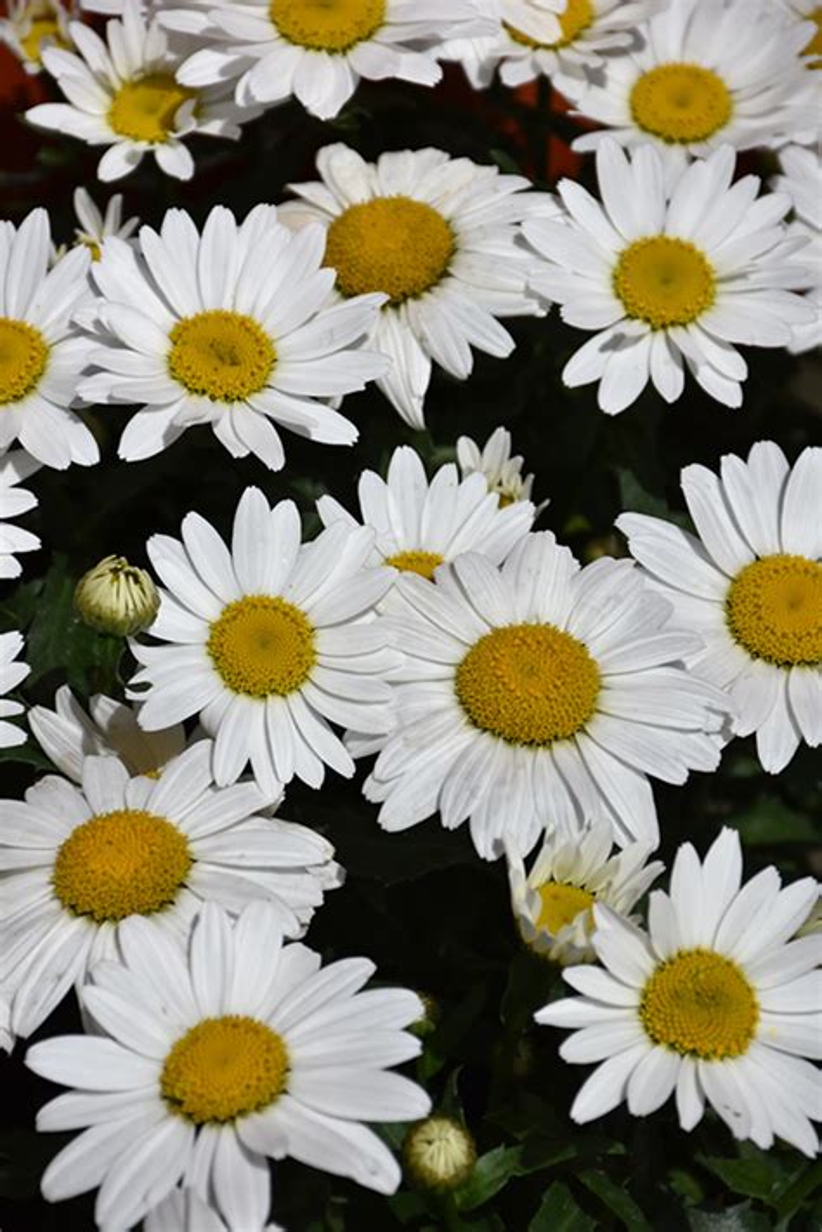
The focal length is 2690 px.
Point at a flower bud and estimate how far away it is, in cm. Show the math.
Pixel: (117, 597)
Edges: (77, 585), (158, 608)
Span in pixels = sqrt((158 - 77)**2 + (608 - 585)**2) = 84 px
Real span ~ 1.6 cm
Distance from the camera = focal length * real span / span in pixels = 2690 * 1.6 / 84 = 51.2 cm
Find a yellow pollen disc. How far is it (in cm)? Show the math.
Pixel: (528, 684)
Edges: (456, 679), (599, 689)
Span in pixels = sqrt((599 - 456)**2 + (689 - 679)**2) = 143 px
Real span ~ 2.7 cm
Distance from the camera = focal length * real span / span in pixels = 2690 * 2.7 / 143 = 50.8 cm
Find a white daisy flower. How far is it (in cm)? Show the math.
Pixel: (538, 701)
Edges: (396, 708), (718, 691)
Span in pixels = sqrt((718 - 396)**2 + (708 - 691)**2) = 322 px
Real span ~ 6.1 cm
Distance from the camera = focal length * real span / span in pixels = 2690 * 6.1 / 322 = 51.0 cm
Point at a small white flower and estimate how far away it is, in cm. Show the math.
Pixel: (228, 334)
Edges: (92, 309), (384, 365)
Span in pixels = sqrt((384 - 92)**2 + (365 - 309)**2) = 297 px
Real span ~ 6.1 cm
Distance from the camera = focal length * real span / span in pixels = 2690 * 6.1 / 297 = 55.2 cm
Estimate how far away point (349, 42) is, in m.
0.600
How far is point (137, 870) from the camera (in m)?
0.486
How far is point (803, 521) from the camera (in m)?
0.545
